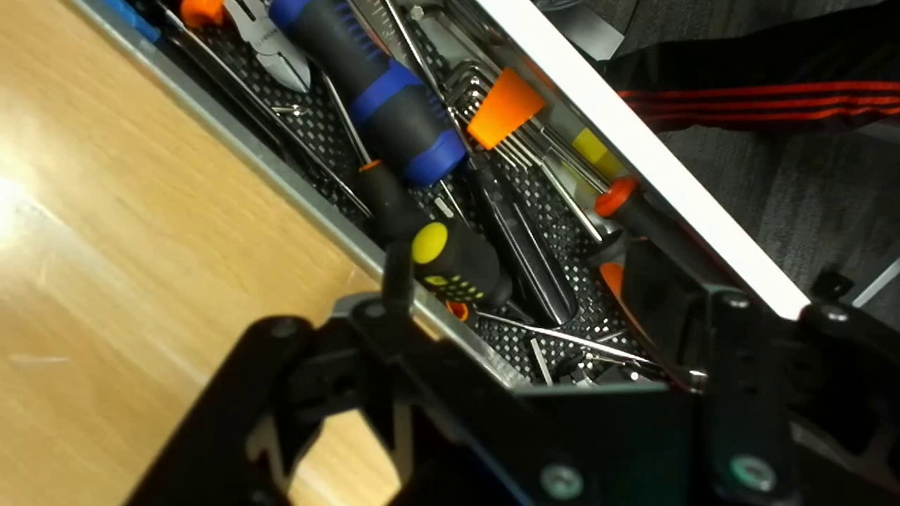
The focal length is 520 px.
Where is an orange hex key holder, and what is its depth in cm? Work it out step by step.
Pixel: (507, 108)
Endpoints: (485, 96), (517, 128)
Apparent size = sqrt((517 - 485)^2 + (128 - 96)^2) = 45 px
True size ≈ 3.1 cm
Depth = focal length * true size / apparent size = 520 * 3.1 / 45 = 35.8 cm
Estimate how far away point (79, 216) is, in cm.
19.1
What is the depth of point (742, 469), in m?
0.07
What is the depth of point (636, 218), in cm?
34.2
